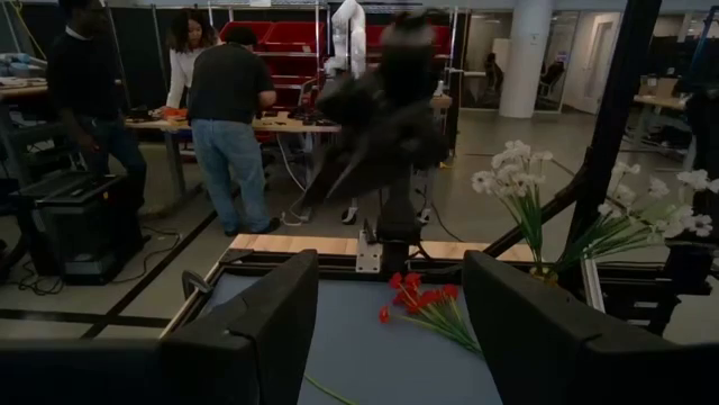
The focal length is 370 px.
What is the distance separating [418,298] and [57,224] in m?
2.286

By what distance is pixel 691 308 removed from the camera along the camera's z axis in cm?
206.2

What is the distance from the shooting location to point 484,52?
4809mm

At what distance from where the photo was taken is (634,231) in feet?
1.658

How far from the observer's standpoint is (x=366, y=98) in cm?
37.8

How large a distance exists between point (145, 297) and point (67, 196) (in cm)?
72.2

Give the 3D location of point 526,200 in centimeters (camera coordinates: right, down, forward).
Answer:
(28.5, -0.9, 63.0)

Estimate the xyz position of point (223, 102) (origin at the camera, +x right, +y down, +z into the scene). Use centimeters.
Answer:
(-82.8, -61.2, 215.9)

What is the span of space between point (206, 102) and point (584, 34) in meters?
4.926

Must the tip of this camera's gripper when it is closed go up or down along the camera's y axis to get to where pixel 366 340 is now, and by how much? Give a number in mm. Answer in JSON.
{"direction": "down", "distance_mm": 209}

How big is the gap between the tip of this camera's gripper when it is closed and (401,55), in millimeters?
333

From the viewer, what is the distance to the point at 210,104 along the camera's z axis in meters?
2.166

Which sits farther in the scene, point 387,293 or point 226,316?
point 387,293

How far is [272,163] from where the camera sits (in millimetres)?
3675

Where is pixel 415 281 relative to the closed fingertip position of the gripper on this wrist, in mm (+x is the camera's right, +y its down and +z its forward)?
(96, 132, 617)

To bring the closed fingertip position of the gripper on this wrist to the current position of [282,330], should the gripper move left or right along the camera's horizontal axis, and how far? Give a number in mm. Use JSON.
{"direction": "left", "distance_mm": 25}

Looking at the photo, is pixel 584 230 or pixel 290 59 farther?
pixel 290 59

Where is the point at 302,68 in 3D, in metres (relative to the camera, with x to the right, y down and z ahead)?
(-0.643, -1.492, 3.937)

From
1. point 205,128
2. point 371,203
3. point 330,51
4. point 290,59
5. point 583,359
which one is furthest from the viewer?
point 290,59

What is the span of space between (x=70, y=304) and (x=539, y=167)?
96.53 inches

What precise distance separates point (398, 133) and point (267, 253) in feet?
1.942

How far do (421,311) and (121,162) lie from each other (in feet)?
8.594

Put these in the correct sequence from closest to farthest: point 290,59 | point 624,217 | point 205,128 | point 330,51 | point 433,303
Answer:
point 624,217
point 433,303
point 205,128
point 330,51
point 290,59

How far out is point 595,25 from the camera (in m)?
4.695

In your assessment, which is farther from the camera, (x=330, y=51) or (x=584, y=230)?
(x=330, y=51)

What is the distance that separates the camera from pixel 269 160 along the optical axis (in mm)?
3672

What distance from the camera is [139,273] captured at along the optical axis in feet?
7.519
